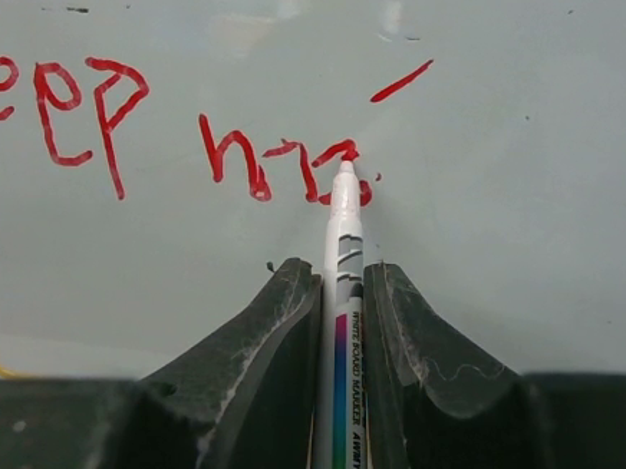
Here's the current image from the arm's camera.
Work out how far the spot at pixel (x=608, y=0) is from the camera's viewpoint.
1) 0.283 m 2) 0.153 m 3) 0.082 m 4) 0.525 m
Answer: 2
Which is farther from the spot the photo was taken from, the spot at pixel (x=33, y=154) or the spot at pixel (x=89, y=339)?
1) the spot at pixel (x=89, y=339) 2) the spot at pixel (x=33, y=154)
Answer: 1
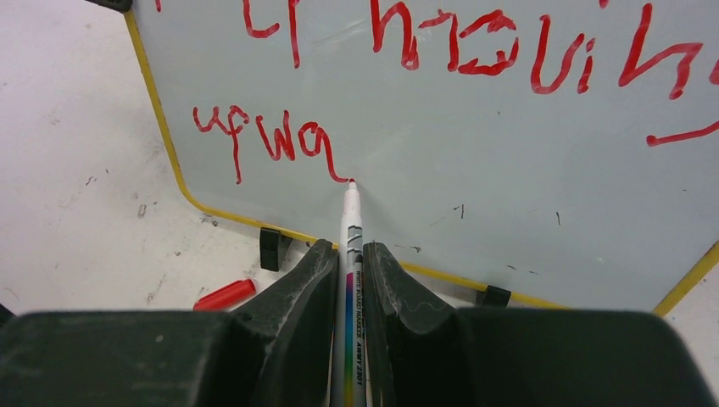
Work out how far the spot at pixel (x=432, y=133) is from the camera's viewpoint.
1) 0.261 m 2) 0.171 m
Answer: 2
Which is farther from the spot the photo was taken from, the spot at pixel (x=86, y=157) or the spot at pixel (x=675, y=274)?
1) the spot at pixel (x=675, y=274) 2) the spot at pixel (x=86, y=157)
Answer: 2
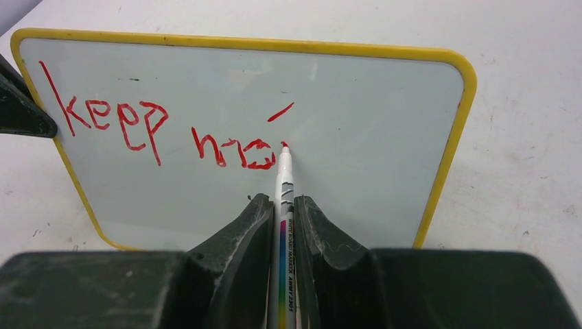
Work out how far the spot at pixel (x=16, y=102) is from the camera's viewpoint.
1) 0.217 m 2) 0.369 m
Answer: 1
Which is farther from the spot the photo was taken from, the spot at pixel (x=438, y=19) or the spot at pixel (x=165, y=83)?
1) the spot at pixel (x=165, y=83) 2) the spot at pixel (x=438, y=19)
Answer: 2
